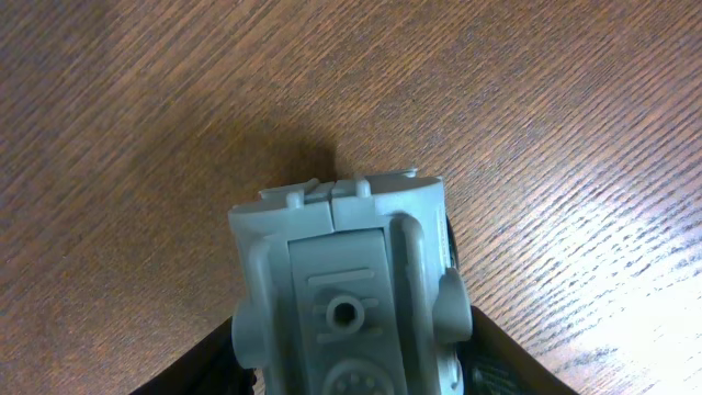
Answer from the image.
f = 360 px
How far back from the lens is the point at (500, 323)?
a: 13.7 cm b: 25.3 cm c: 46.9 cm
a

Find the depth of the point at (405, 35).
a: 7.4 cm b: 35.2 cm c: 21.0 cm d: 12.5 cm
d

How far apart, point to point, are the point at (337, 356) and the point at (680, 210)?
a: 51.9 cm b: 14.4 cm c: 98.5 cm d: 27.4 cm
b

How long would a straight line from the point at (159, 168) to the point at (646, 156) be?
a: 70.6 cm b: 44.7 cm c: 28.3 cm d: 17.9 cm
d

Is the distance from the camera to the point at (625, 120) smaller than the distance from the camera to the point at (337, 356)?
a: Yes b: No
b

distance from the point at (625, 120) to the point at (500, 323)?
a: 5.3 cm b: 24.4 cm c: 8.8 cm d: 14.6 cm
c

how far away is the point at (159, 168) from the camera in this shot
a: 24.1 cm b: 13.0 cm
b

